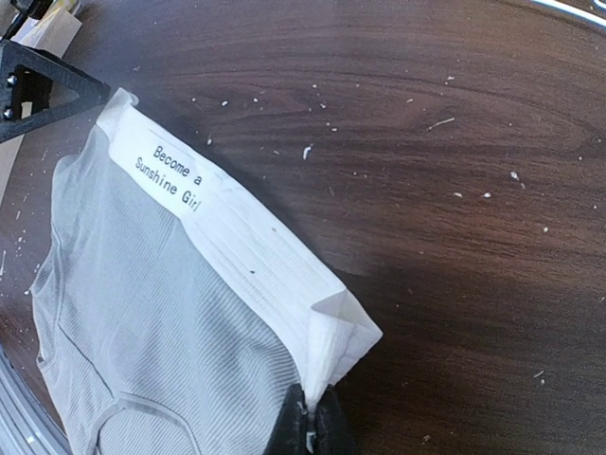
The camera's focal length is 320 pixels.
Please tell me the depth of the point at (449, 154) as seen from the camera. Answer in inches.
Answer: Roughly 5.0 inches.
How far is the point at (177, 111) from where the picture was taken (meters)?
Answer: Maybe 0.192 meters.
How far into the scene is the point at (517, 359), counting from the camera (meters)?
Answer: It's 0.099 meters away.
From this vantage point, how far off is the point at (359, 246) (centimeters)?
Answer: It's roughly 13.2 centimeters from the lens.
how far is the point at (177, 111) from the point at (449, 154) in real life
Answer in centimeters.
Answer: It comes to 16.7 centimeters.
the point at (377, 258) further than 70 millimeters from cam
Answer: yes
